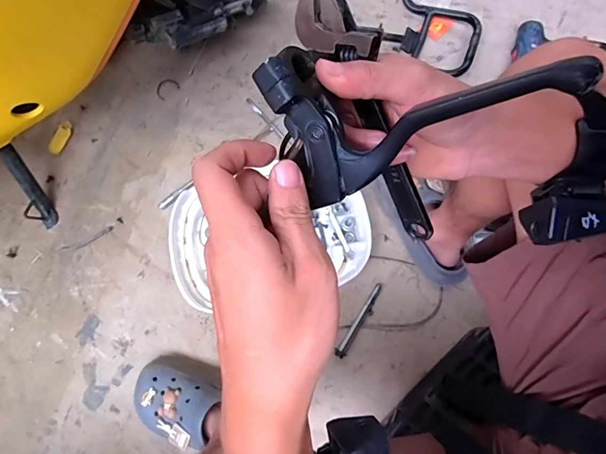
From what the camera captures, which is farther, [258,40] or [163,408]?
[258,40]

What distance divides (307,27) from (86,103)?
774 mm

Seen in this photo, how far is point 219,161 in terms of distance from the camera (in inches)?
7.55

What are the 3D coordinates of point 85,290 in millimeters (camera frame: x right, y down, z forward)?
(-402, 117, 733)

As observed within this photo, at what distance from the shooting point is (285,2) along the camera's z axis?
89.7 cm

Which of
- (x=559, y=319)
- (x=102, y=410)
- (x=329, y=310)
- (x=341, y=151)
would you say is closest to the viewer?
(x=329, y=310)

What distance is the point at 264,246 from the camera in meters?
0.180

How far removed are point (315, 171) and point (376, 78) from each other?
61 millimetres

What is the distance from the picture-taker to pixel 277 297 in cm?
17.5

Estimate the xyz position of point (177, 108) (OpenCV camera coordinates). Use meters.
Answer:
(-0.265, -0.249, 0.836)

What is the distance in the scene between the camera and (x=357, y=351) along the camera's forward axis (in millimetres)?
695

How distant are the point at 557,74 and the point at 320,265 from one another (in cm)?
12.4

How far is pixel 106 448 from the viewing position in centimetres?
65.5

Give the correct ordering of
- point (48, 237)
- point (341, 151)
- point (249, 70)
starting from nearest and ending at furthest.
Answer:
point (341, 151) → point (48, 237) → point (249, 70)

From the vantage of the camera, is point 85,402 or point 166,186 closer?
point 85,402

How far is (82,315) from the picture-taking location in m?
0.719

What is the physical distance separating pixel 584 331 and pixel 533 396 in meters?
0.083

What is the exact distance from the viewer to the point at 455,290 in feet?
2.351

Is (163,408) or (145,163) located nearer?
(163,408)

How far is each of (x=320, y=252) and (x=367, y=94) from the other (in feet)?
0.319

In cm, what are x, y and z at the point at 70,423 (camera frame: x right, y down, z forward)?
(-39.2, 33.1, 66.8)

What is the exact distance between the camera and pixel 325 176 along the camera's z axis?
0.740 ft

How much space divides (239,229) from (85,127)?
803 millimetres
